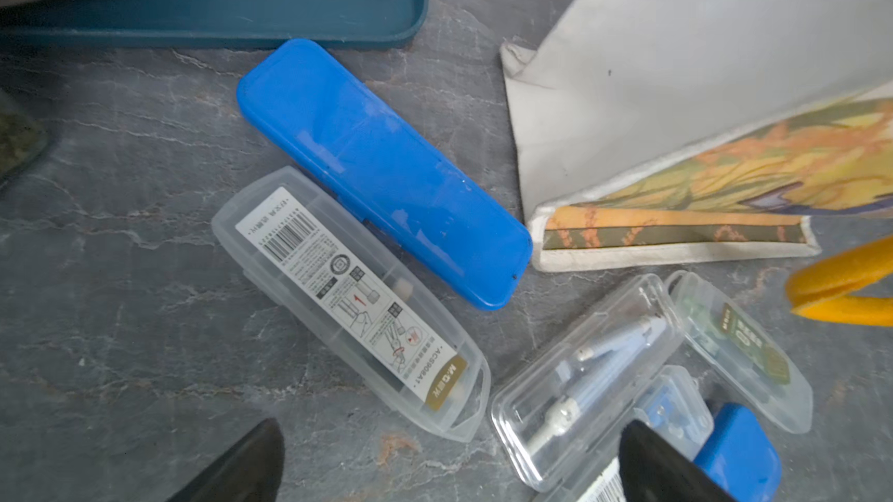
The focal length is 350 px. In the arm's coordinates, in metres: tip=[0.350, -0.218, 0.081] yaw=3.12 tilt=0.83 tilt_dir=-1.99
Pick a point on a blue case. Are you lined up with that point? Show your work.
Blue case: at (384, 171)
Where the gripper would land, going straight down: (398, 399)
Error right in the image ≈ -0.011 m
Error up in the image ≈ 0.096 m
Image right, in the arm's axes = (cos(yaw), sin(yaw)) = (cos(3.12), sin(3.12)) = (-1.000, 0.022)
Image up, in the arm's axes = (-sin(yaw), cos(yaw)) = (-0.022, -1.000)
Move = error right · image right + error up · image up = -0.011 · (-1.000, 0.022) + 0.096 · (-0.022, -1.000) = (0.009, -0.096) m
Target = tip + move = (0.350, -0.218) + (0.009, -0.096) = (0.359, -0.314) m
Length of the move = √(0.009² + (-0.096)²) = 0.096 m
Lined up (within 0.02 m)? 0.096 ≥ 0.02, so no
